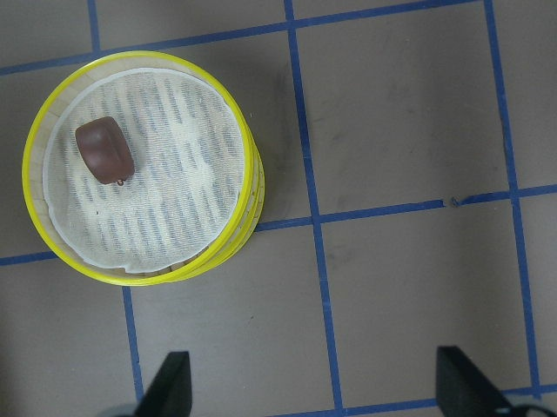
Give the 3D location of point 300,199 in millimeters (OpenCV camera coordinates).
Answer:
(21, -8, 489)

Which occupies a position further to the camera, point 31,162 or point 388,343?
point 388,343

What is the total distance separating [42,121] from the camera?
394mm

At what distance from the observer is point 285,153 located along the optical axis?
0.489 m

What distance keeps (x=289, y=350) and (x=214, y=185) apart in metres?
0.231

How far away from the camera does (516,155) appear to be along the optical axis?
477 millimetres

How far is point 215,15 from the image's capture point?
0.489 m

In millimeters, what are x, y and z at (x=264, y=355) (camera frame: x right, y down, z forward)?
(-24, 185, 495)

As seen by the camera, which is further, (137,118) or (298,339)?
(298,339)

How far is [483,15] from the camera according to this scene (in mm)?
475

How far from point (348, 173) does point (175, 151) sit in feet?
0.670

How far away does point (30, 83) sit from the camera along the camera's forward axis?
0.501 metres

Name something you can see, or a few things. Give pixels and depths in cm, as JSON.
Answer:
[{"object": "steamer", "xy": [165, 199], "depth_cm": 40.6}]

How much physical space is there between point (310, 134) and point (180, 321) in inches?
11.04

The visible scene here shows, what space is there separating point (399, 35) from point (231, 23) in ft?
0.665

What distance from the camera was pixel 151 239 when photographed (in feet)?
1.327

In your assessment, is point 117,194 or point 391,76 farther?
point 391,76

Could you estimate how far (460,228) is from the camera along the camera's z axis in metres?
0.482
